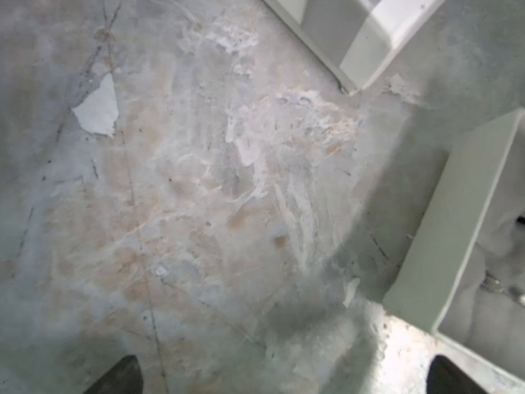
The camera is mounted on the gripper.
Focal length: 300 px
Operator: Distance between end-effector fingertips and the box seen at x=353, y=11 in mm? Number only.
Robot: 103
